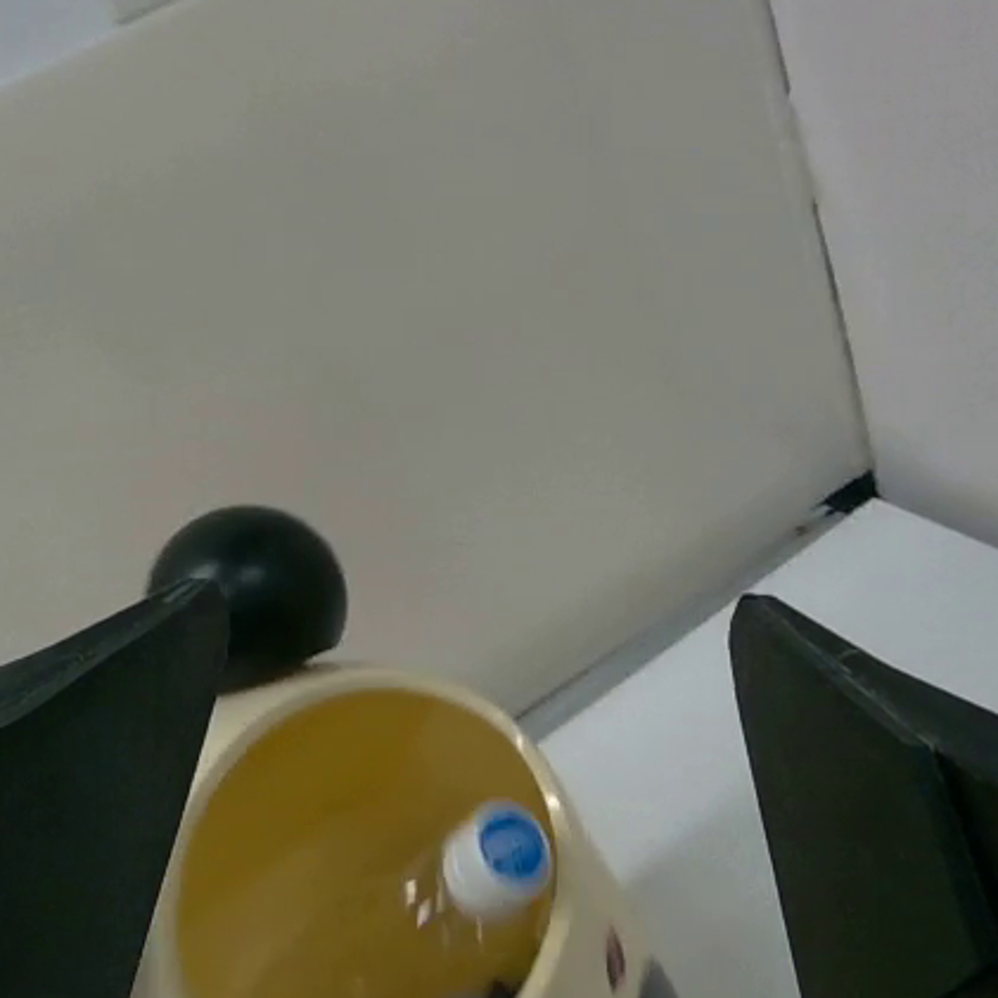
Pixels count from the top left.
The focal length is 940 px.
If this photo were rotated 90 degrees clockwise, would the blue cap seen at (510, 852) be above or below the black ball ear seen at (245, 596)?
below
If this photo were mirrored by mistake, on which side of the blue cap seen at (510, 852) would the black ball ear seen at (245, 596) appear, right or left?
right
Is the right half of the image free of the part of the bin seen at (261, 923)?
yes
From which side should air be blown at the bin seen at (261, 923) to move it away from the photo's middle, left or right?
right
